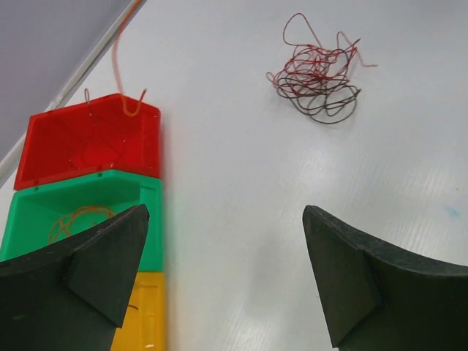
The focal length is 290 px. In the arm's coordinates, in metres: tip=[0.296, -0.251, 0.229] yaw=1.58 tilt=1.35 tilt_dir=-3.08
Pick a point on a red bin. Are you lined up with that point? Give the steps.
Red bin: pixel (66, 146)
Going straight down, the gripper lands at: (270, 270)
Error right in the image: about -0.304 m
Error up in the image: about 0.191 m
Image right, in the arm's axes = (cos(yaw), sin(yaw)) = (cos(1.58), sin(1.58)) = (-0.009, 1.000)
Image up, in the arm's axes = (-sin(yaw), cos(yaw)) = (-1.000, -0.009)
Move = error right * image right + error up * image up = -0.304 * (-0.009, 1.000) + 0.191 * (-1.000, -0.009) = (-0.188, -0.306) m
Goal = tip + move = (0.296, -0.251) + (-0.188, -0.306) = (0.108, -0.557) m
Length of the move = sqrt((-0.188)^2 + (-0.306)^2) = 0.359 m
Lined up (within 0.02 m)? 0.359 >= 0.02, so no
